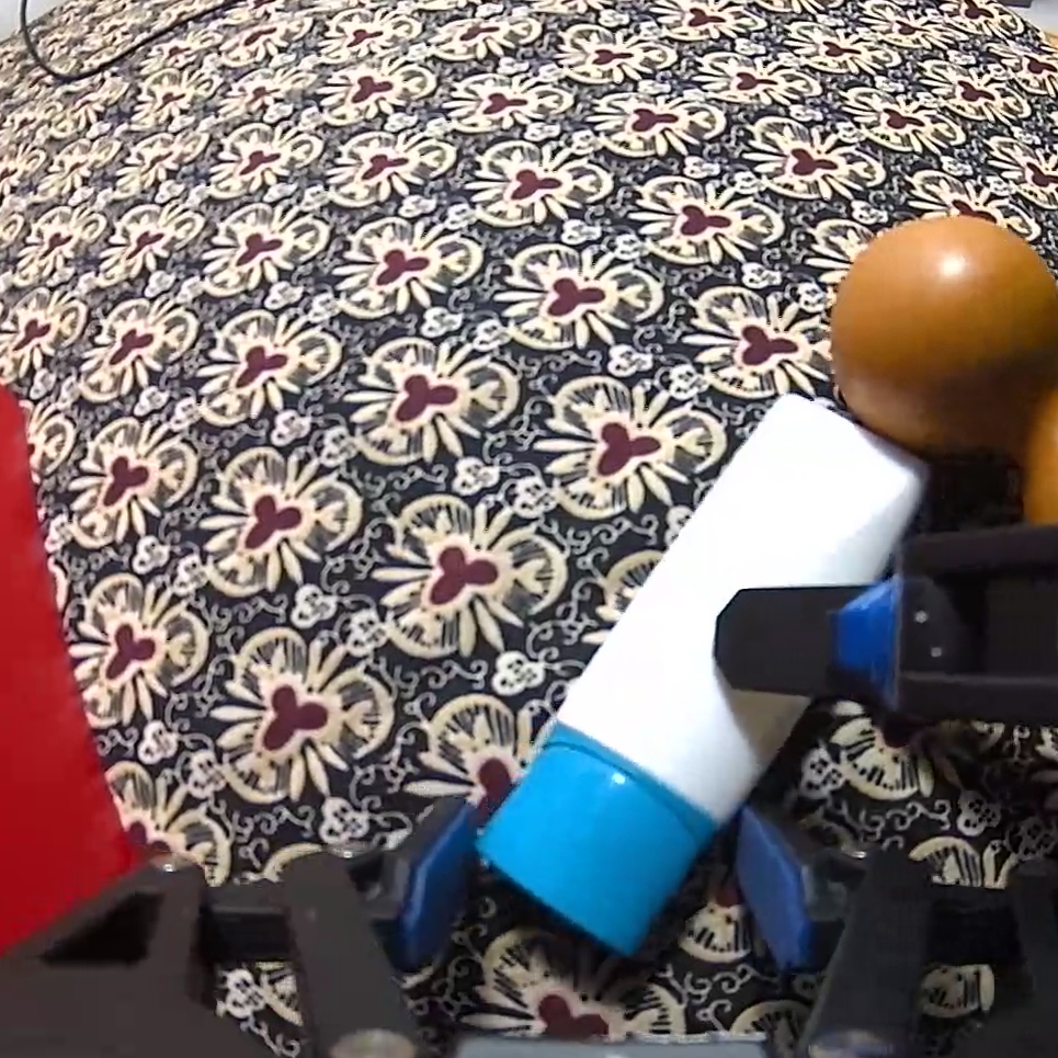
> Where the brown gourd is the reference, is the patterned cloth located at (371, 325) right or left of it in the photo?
left
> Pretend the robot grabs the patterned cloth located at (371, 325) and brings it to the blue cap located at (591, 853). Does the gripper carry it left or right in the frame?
right
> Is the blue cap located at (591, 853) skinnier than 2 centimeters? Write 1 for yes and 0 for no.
0
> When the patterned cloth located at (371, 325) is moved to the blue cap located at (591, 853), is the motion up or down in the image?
down
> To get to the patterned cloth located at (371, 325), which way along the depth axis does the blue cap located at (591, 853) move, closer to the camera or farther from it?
farther
